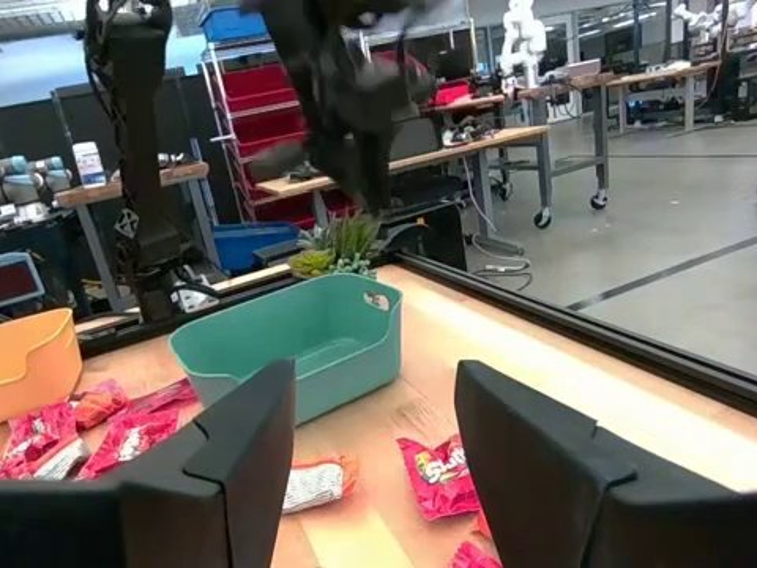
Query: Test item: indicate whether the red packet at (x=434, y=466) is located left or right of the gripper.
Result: right
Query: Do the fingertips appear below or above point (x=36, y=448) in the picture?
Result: above
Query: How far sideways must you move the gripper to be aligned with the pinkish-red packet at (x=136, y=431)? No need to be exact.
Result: left: 193 mm
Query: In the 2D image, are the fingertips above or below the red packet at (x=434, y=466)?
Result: above
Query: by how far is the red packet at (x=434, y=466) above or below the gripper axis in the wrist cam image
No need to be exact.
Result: down: 173 mm
